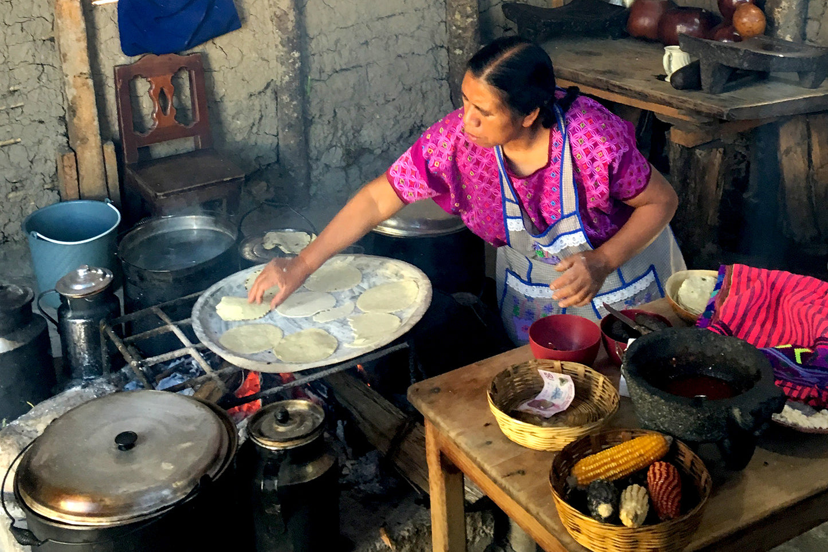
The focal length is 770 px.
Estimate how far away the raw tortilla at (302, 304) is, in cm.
306.4
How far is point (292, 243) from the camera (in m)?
3.80
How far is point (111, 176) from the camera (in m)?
4.51
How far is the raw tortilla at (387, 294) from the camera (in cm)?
308.0
